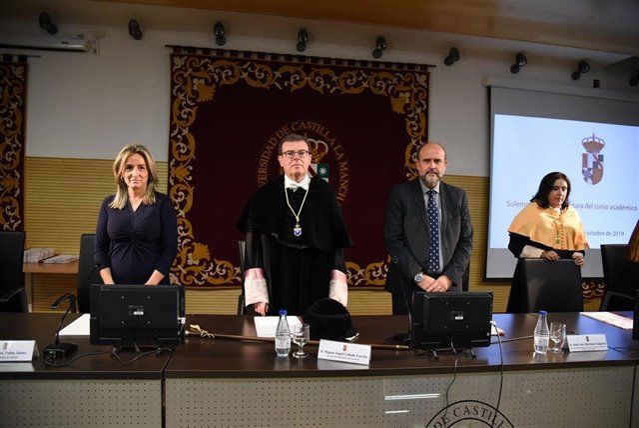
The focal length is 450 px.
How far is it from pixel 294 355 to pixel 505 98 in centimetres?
384

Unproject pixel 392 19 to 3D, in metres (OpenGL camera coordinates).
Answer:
(0.58, 1.54, -3.58)

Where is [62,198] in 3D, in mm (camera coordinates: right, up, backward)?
(-2198, 132, -3869)

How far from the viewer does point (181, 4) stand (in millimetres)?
3322

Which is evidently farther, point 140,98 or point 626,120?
point 626,120

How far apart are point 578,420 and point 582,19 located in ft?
10.1

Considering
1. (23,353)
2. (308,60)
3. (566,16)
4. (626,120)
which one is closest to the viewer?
(23,353)

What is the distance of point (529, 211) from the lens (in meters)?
3.24

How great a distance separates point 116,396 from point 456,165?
381 cm

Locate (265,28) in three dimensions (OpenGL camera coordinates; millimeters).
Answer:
(-483, 1644, -4016)

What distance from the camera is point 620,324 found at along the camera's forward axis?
2.14 m

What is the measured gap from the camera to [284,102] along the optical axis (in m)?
4.06

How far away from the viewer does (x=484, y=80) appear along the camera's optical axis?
4.47 metres

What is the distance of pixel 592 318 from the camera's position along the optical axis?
2279 mm

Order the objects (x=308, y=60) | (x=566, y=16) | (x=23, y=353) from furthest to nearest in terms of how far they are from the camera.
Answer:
(x=308, y=60)
(x=566, y=16)
(x=23, y=353)

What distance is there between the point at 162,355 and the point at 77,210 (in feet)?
9.40

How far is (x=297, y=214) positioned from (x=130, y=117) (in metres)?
2.40

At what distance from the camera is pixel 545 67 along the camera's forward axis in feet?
15.3

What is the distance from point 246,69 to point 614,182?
13.0 feet

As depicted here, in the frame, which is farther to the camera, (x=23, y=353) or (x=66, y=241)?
(x=66, y=241)

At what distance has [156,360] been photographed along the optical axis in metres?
1.48

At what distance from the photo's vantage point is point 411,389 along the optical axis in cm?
149
